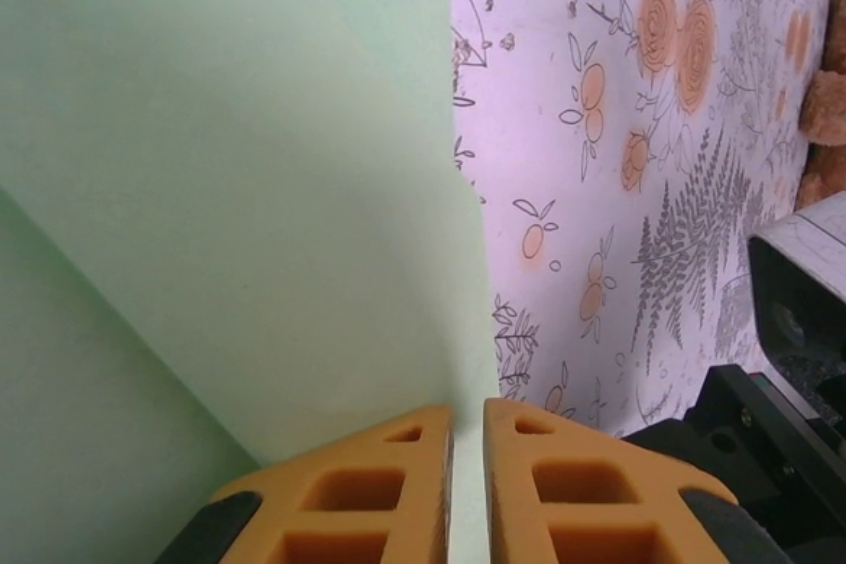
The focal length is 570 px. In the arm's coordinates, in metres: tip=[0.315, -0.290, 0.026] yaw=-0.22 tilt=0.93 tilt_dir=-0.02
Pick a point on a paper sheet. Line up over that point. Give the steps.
Paper sheet: at (213, 143)
Going straight down, the gripper lands at: (398, 397)
Gap right in the image: about -0.032 m
Gap up in the image: about 0.051 m
Image right, in the arm's axes = (cos(yaw), sin(yaw)) = (cos(-0.22), sin(-0.22)) = (0.976, -0.218)
Image up, in the arm's axes = (-sin(yaw), cos(yaw)) = (0.218, 0.976)
Move = gap right * image right + gap up * image up = -0.032 * (0.976, -0.218) + 0.051 * (0.218, 0.976) = (-0.020, 0.057) m
Goal = tip + move = (0.315, -0.290) + (-0.020, 0.057) = (0.295, -0.233) m
Distance to move = sqrt((-0.020)^2 + 0.057^2) = 0.060 m
Lined up before moving (within 0.02 m)? 0.060 >= 0.02, so no
